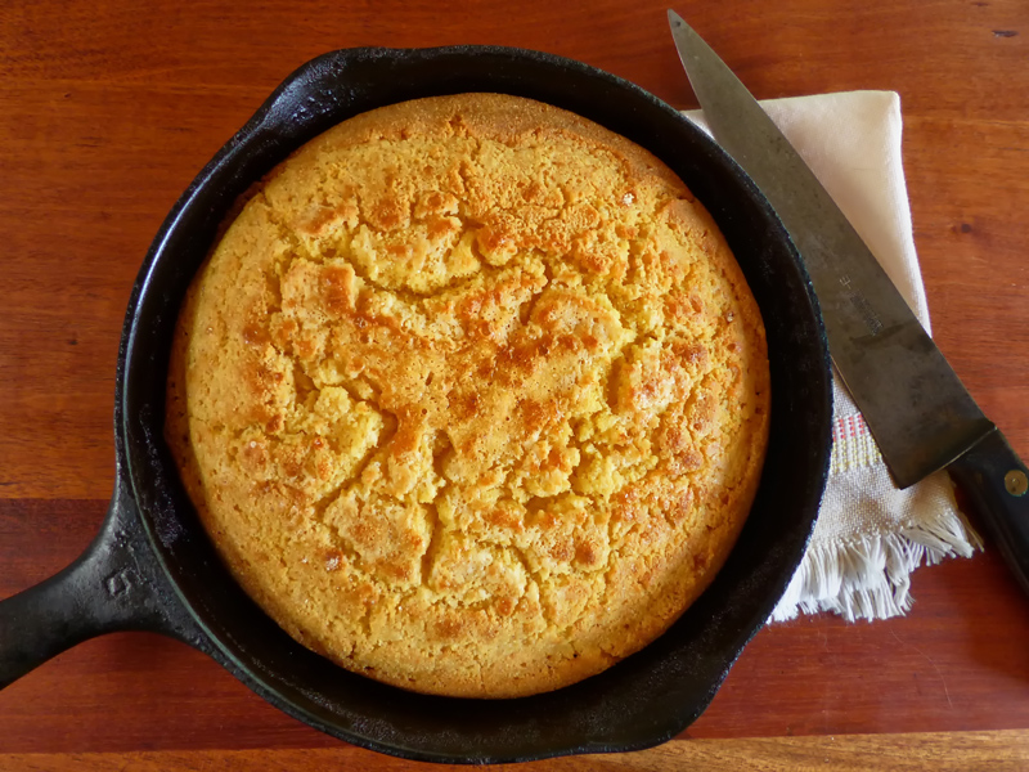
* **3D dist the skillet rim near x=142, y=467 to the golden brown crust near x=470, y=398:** 121 mm
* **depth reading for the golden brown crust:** 327 mm
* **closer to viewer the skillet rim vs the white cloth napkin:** the skillet rim
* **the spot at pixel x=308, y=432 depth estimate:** 331 mm
